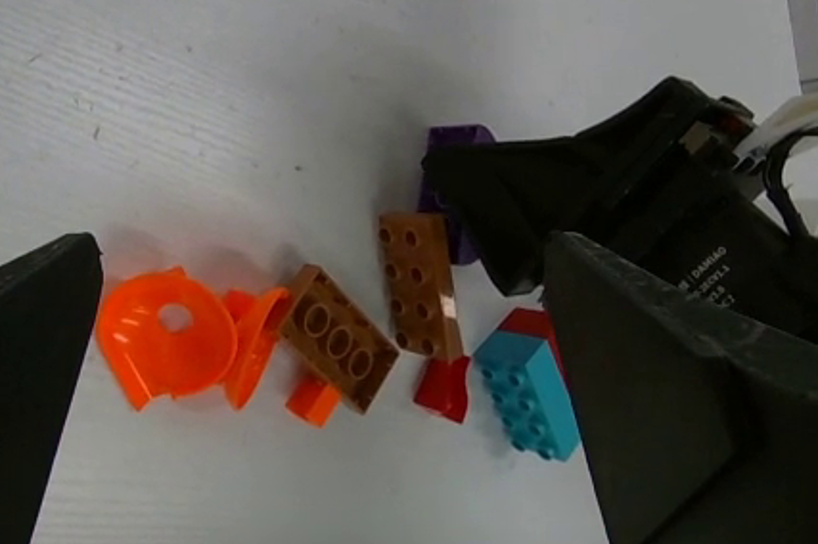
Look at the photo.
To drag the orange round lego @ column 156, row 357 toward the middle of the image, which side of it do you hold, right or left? Right
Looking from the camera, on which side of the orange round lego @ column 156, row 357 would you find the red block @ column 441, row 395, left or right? Right
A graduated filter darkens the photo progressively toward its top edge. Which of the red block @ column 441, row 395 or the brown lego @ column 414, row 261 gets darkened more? The brown lego
